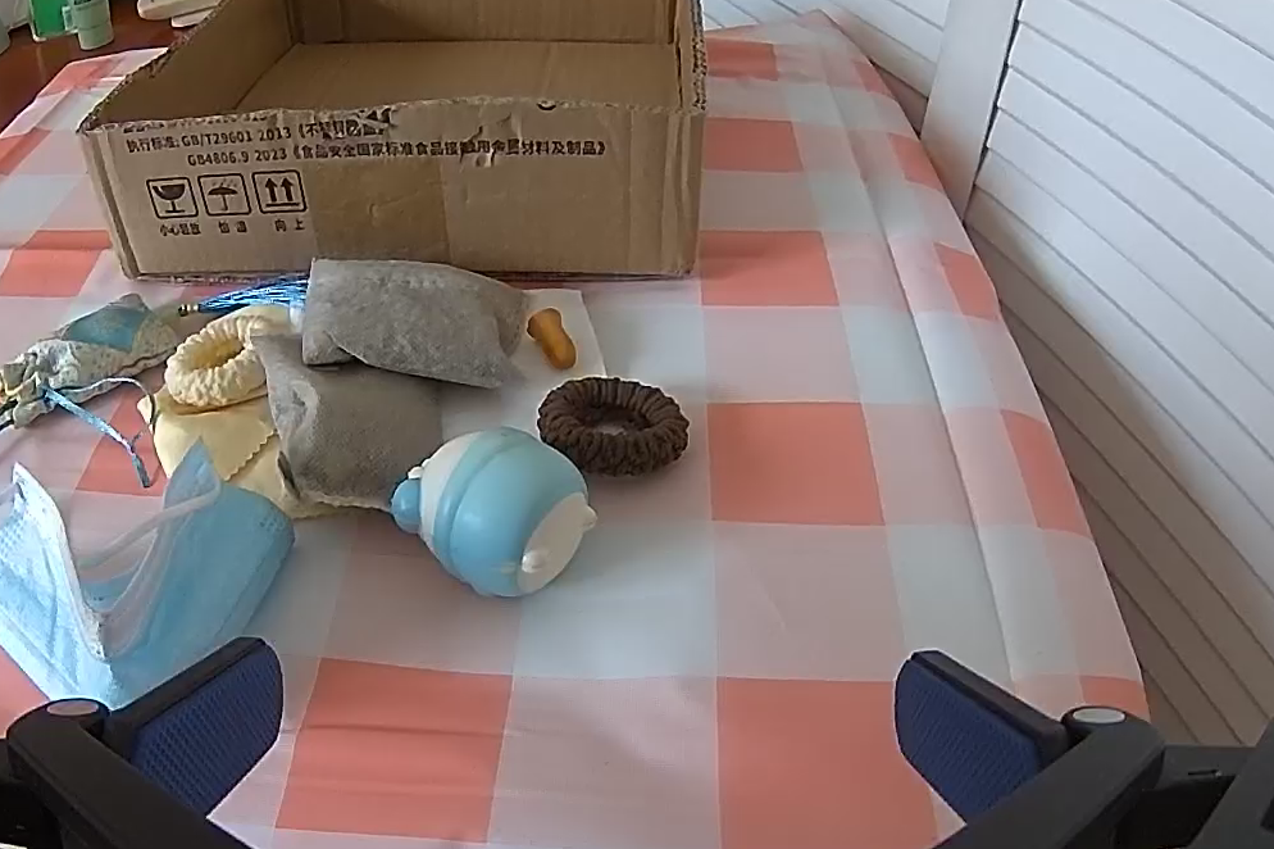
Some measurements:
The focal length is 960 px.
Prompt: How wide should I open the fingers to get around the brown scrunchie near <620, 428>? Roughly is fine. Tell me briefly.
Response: 48 mm wide.

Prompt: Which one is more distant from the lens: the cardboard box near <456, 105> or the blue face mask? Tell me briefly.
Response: The cardboard box, by depth.

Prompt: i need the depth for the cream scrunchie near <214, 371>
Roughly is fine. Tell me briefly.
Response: Somewhere near 318 mm.

